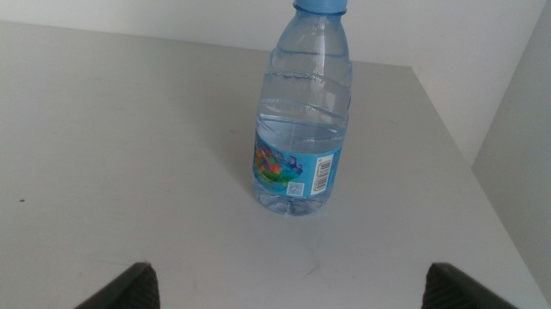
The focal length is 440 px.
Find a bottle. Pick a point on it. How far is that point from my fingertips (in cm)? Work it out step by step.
Where the fingertips would meet: at (294, 291), depth: about 11.9 cm
Bottle: at (307, 78), depth: about 27.8 cm
Ahead = object depth - fingertip depth = 27.8 - 11.9 = 15.9 cm
Right of the fingertips: about 1.7 cm
Down from the fingertips: about -9.2 cm
Total distance = sqrt(ahead^2 + right^2 + down^2) = sqrt(15.9^2 + 1.7^2 + (-9.2)^2) = 18.4 cm
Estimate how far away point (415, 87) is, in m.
0.564
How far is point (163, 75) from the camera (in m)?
0.518
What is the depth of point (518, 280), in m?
0.309
